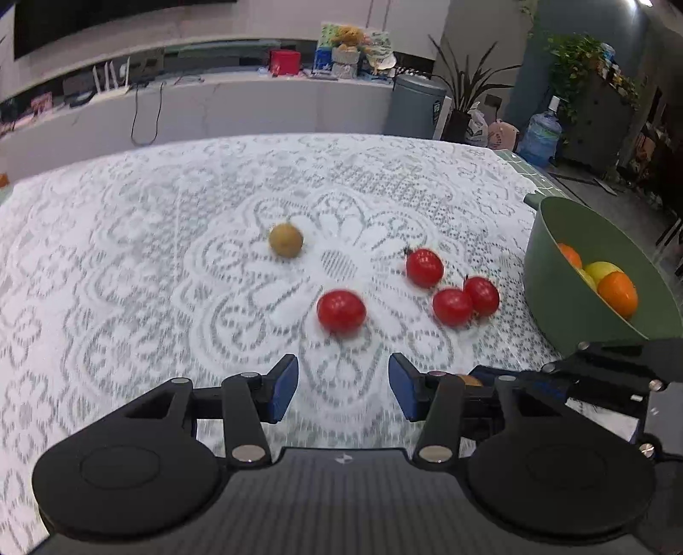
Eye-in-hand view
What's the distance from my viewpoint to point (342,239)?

About 286 mm

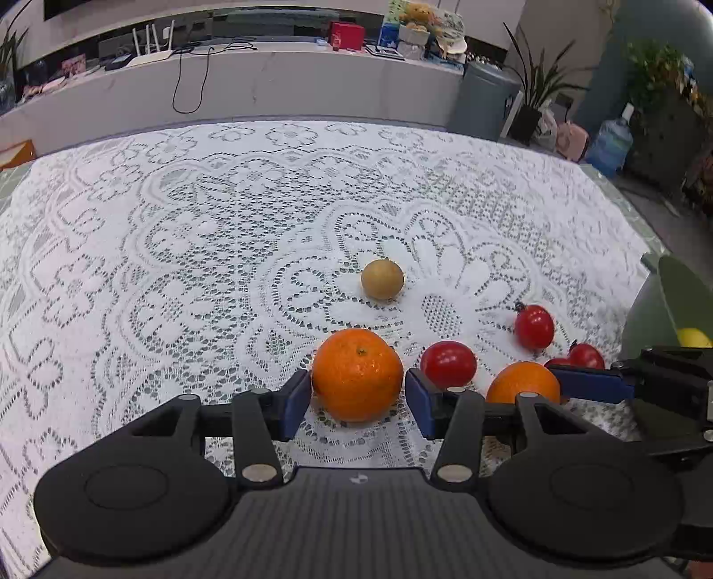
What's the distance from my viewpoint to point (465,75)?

About 1186 mm

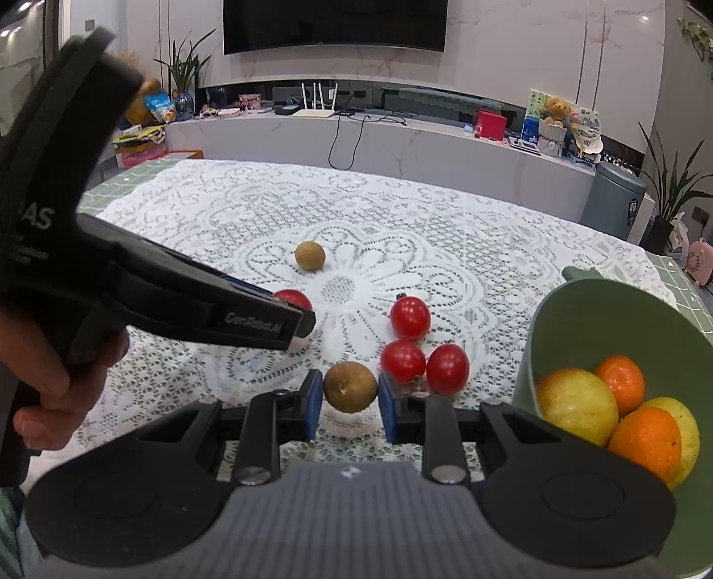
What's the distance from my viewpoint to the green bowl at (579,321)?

About 184 mm

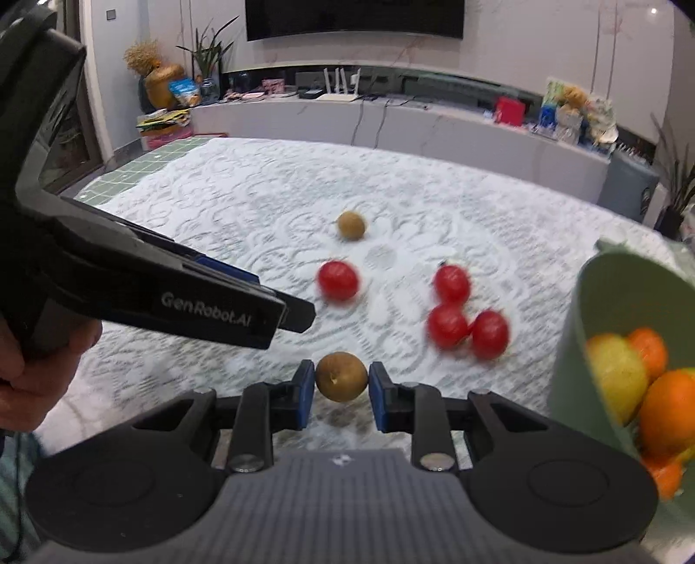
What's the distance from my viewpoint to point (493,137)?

About 1245 mm

